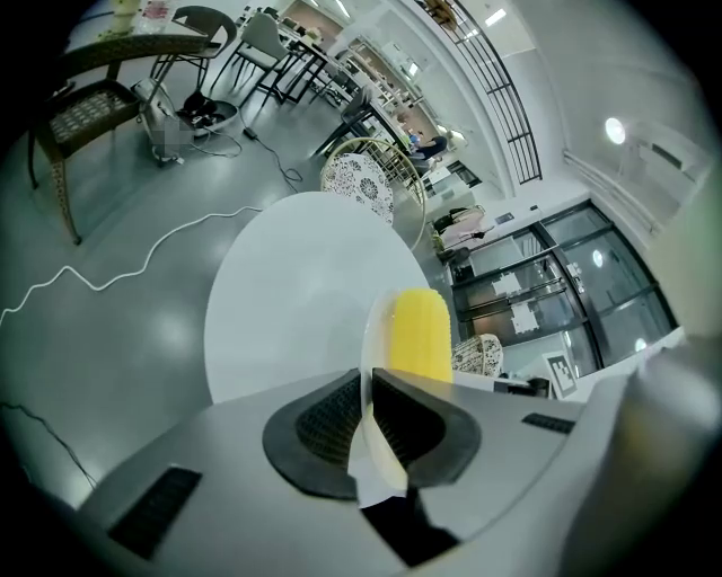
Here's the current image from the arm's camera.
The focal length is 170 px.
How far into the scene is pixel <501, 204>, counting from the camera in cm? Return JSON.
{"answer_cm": 365}

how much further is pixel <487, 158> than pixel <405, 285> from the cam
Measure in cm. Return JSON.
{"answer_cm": 292}

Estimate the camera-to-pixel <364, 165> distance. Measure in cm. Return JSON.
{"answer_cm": 62}

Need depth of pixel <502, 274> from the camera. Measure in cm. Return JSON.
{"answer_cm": 324}

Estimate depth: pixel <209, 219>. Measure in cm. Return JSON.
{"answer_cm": 61}

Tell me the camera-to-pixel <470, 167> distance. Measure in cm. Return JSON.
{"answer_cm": 435}

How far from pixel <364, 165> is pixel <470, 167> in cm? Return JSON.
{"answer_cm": 616}

